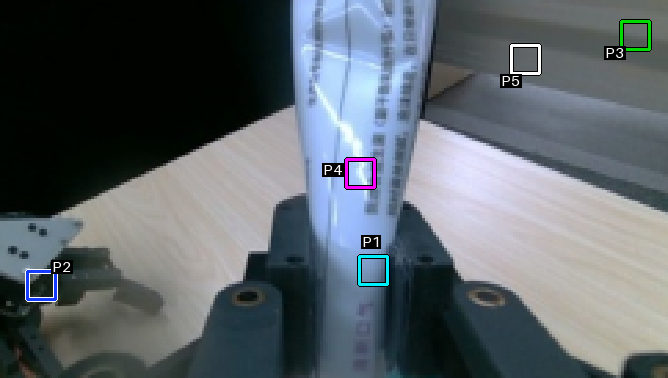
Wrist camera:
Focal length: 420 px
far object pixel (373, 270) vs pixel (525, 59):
pixel (525, 59)
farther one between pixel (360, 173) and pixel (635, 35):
pixel (635, 35)
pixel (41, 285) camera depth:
290 mm
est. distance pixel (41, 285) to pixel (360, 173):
313 mm
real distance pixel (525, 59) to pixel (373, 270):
1673 mm
